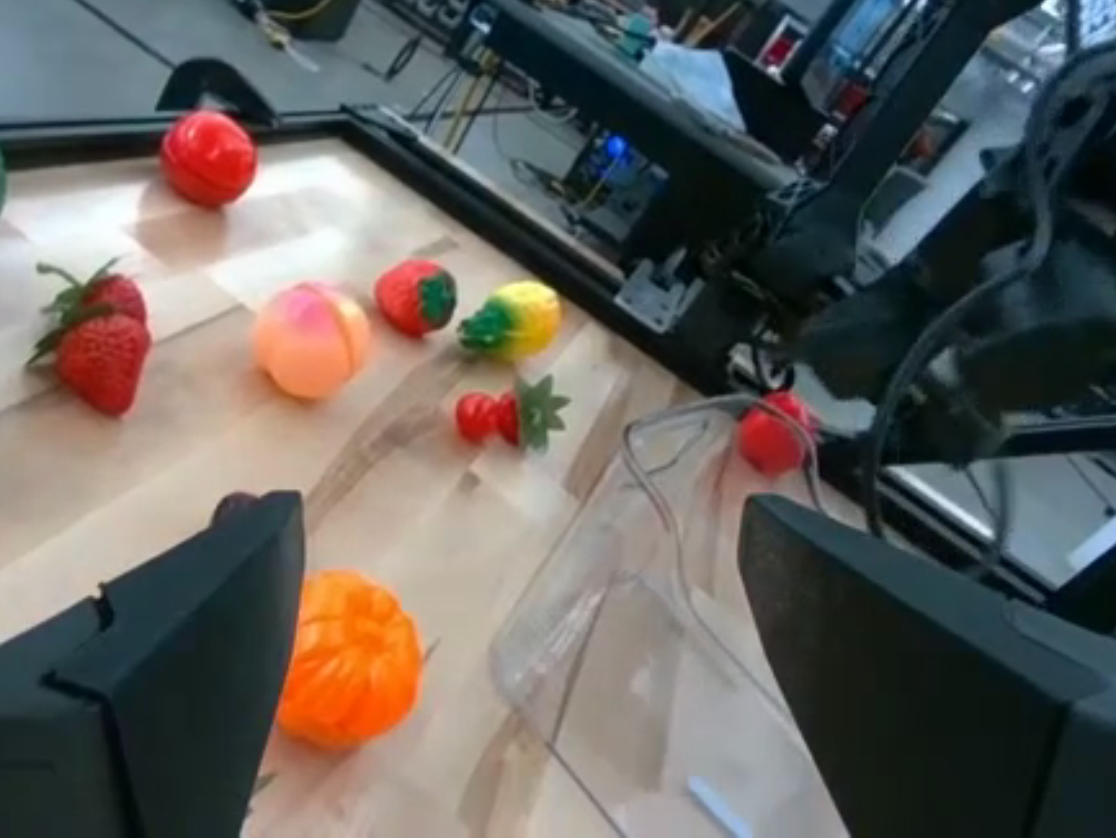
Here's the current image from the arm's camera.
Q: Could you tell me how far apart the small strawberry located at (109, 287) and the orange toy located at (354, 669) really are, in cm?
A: 18.8
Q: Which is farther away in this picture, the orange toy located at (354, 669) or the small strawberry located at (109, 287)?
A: small strawberry
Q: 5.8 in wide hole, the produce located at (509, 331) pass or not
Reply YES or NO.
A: YES
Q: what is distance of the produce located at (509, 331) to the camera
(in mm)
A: 517
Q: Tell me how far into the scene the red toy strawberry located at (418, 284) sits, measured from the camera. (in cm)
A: 48.3
